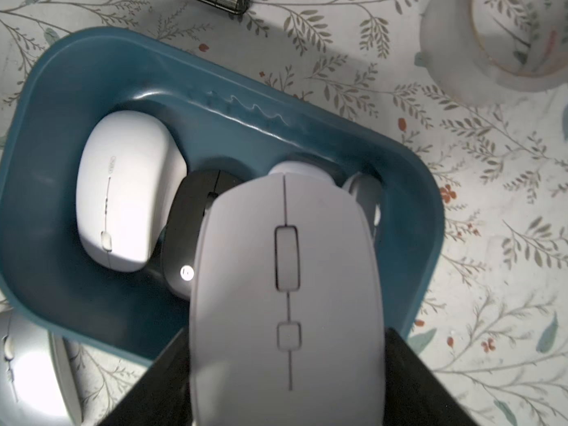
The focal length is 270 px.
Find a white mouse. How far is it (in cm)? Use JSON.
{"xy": [133, 165], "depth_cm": 18.0}
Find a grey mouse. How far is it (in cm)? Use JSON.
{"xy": [25, 361], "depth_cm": 20.2}
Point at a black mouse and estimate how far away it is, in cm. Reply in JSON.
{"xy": [206, 184], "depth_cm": 19.4}
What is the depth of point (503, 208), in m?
0.22
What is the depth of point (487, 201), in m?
0.22
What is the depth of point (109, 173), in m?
0.18
